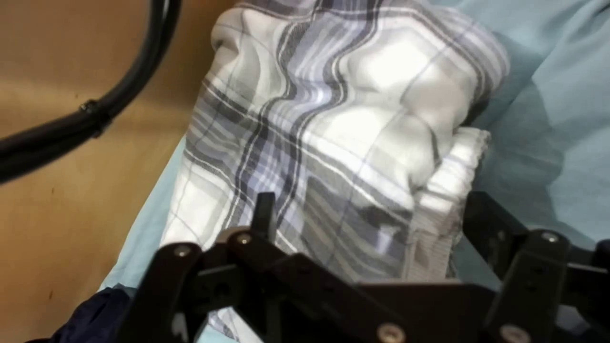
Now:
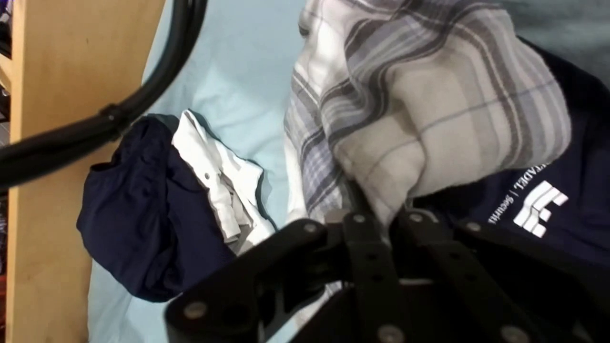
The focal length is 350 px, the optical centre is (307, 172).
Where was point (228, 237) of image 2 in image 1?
out of view
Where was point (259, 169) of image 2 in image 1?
out of view
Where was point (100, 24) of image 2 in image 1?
[76, 173]
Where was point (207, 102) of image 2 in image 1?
hidden
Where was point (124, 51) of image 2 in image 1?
[107, 204]
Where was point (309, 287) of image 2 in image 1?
on the gripper
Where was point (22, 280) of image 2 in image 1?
out of view
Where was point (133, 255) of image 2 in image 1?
out of view
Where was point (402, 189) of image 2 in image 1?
moved
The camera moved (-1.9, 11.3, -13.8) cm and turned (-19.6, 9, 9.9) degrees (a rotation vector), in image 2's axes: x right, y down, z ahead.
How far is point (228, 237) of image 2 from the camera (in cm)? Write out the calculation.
Same point in image 1: out of view, so can't triangulate
Depth by eye ≈ 43.6 cm
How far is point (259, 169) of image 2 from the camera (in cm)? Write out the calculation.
Same point in image 1: out of view, so can't triangulate
Depth by eye ≈ 46.1 cm
